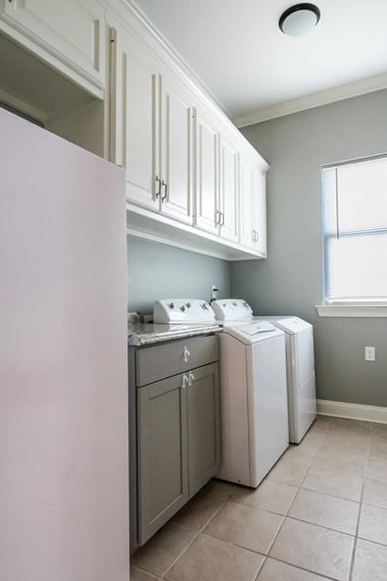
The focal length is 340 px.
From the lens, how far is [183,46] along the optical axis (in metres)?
2.40

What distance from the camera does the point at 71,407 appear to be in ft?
2.83

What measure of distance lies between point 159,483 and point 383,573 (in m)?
0.89

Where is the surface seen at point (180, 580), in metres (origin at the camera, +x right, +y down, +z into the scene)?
(-0.05, 1.07, 1.20)

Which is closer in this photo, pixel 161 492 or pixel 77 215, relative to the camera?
pixel 77 215

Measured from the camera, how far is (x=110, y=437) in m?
0.98

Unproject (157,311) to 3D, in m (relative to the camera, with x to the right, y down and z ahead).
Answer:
(-0.22, 0.13, 2.04)

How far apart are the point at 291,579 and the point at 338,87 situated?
132 inches

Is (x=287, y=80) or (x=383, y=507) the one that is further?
(x=287, y=80)

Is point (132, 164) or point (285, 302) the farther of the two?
point (285, 302)

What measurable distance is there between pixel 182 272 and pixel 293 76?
176cm

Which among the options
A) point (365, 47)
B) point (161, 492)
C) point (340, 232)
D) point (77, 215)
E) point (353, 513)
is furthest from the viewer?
point (340, 232)

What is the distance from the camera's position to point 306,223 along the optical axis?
316 cm

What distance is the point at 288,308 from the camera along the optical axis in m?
3.21

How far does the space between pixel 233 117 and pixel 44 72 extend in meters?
2.39

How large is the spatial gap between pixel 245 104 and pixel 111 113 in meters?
2.03

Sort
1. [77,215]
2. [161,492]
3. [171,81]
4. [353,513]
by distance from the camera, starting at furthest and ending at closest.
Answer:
[171,81] → [353,513] → [161,492] → [77,215]

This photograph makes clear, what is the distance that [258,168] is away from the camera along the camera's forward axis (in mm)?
3193

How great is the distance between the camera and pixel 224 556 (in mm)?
1325

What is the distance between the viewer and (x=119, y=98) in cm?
157

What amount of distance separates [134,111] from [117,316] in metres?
1.12

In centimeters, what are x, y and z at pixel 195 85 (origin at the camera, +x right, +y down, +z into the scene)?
(1, -123, 213)

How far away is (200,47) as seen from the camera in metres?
2.40
